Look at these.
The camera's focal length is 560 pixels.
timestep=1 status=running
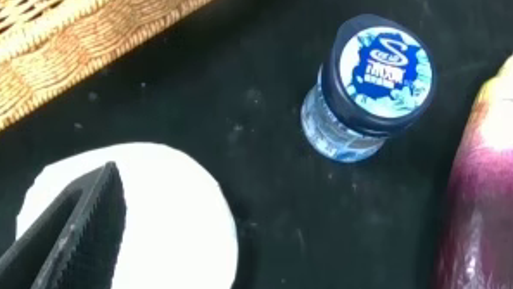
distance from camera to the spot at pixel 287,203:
30 centimeters
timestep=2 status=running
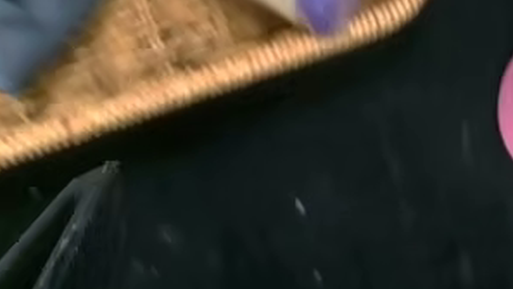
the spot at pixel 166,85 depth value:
18 centimeters
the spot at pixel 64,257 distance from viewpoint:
9 centimeters
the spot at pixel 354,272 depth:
27 centimeters
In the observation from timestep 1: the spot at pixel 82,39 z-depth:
27 centimeters
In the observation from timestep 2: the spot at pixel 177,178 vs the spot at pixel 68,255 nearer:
The spot at pixel 68,255
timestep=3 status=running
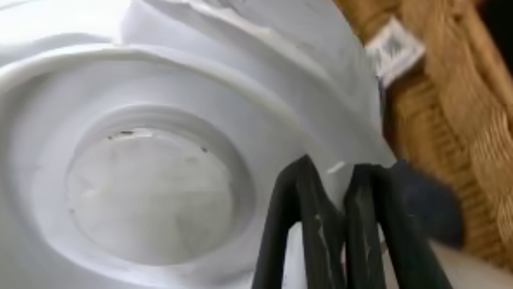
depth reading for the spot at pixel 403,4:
30 centimeters
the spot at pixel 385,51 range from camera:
30 centimeters
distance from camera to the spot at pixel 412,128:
30 centimeters
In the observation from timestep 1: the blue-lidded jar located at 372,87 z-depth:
23 centimeters
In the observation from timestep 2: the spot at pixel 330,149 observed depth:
26 centimeters
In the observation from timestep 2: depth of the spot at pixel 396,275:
28 centimeters
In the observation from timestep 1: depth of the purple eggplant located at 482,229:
26 centimeters
